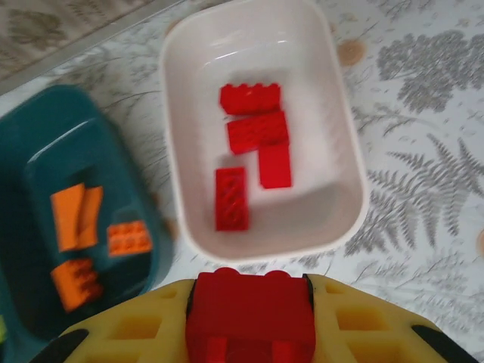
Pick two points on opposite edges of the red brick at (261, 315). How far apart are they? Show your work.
Actual span ≈ 2.9 cm
Edges: (187, 315), (313, 315)
Span in pixels = 313 - 187 = 126 px
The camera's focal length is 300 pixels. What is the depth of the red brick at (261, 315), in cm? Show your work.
Depth = focal length × actual span / span in pixels = 300 × 2.9 / 126 = 6.9 cm
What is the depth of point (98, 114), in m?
0.296
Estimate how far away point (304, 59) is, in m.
0.321
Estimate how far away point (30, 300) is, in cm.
29.9
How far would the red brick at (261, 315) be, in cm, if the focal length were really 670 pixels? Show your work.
Depth = focal length × actual span / span in pixels = 670 × 2.9 / 126 = 15.4 cm
